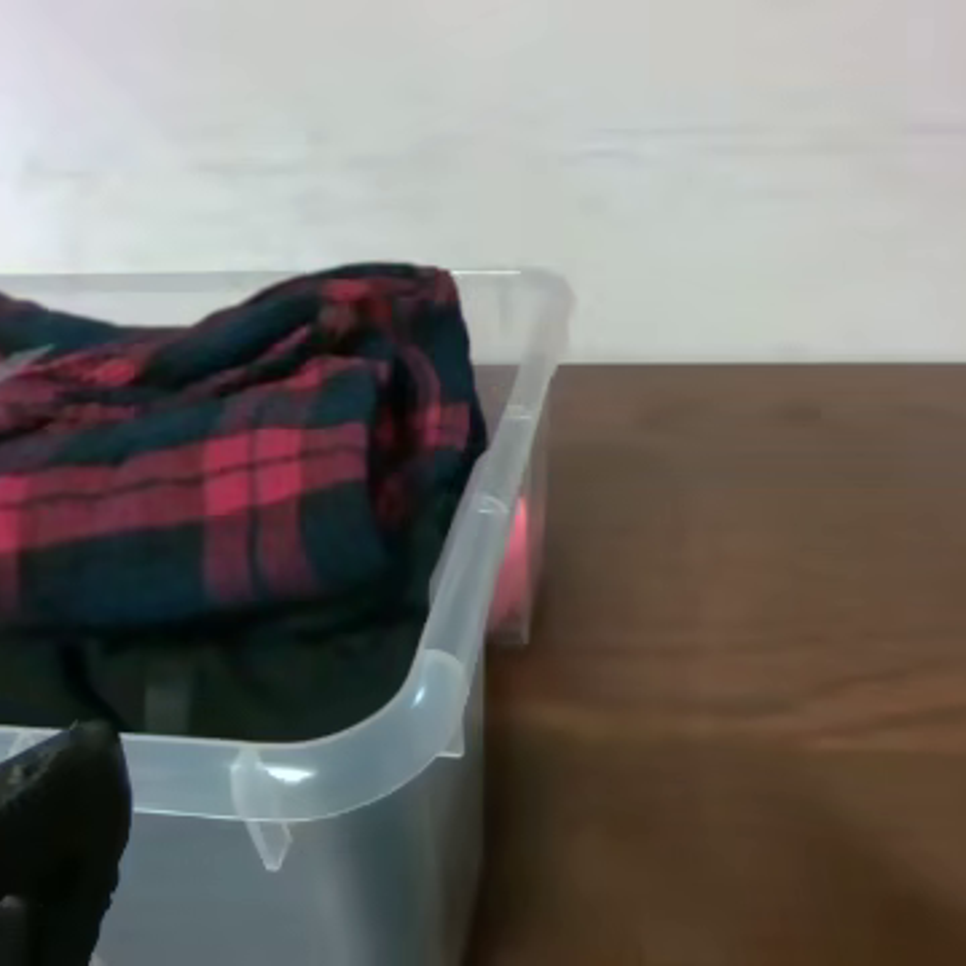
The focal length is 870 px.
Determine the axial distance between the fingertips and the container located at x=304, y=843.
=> 1.6 in
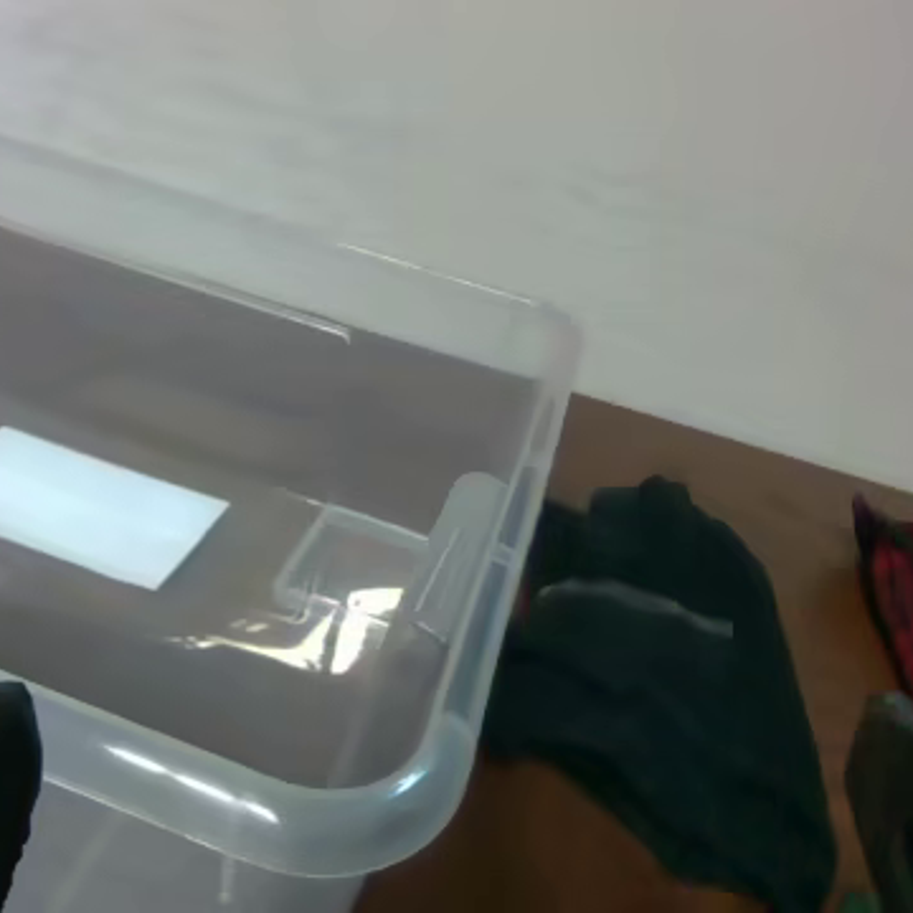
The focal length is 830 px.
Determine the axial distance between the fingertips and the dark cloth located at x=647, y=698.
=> 6.8 in
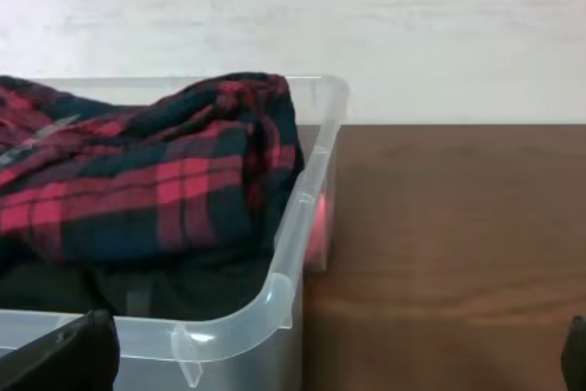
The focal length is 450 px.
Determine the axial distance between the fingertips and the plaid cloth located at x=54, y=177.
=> 6.3 in
